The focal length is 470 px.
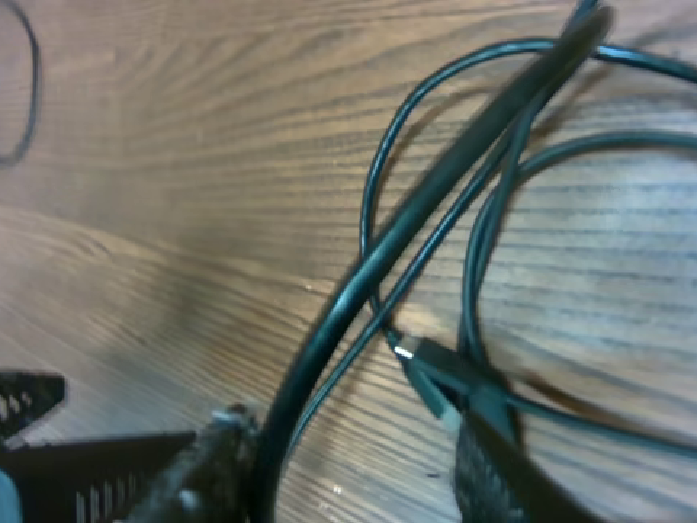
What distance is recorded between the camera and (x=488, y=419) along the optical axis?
16.2cm

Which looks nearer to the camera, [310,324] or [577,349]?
[577,349]

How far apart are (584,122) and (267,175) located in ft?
0.477

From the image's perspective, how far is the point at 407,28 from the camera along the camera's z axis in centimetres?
20.5

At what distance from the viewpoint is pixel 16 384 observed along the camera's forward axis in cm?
21.7

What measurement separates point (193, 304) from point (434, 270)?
0.138 m

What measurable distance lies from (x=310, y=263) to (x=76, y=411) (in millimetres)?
201

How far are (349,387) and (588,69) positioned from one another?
0.505ft

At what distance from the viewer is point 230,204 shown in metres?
0.250

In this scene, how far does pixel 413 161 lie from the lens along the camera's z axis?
197mm

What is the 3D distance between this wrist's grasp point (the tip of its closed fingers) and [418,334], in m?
0.096

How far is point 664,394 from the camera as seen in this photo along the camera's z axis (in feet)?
0.468

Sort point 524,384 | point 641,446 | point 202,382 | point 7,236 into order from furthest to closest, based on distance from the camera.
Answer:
point 7,236, point 202,382, point 524,384, point 641,446

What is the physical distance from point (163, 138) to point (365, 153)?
0.474 feet

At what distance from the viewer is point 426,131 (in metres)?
0.195

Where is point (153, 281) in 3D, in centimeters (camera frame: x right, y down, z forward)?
(-11.3, 1.1, 27.6)

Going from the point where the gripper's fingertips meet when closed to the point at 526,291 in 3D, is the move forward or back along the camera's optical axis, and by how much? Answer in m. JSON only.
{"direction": "forward", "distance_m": 0.073}

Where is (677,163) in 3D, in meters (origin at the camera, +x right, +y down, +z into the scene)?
(0.106, -0.032, 0.147)

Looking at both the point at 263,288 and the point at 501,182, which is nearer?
the point at 501,182

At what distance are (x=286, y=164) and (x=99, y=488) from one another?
154mm

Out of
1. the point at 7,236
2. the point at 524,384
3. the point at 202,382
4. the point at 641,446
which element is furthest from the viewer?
the point at 7,236

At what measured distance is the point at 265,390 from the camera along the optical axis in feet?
0.739

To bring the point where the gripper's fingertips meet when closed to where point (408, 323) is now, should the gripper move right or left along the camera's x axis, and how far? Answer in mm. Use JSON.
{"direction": "right", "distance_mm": 22}

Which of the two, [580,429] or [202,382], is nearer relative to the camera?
[580,429]

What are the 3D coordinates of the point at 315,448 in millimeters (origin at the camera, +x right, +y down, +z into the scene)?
(-14, 82, 208)

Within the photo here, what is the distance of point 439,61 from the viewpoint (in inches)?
7.67

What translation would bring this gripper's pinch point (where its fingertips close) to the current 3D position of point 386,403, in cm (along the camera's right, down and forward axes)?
(1.3, 2.3, 9.7)
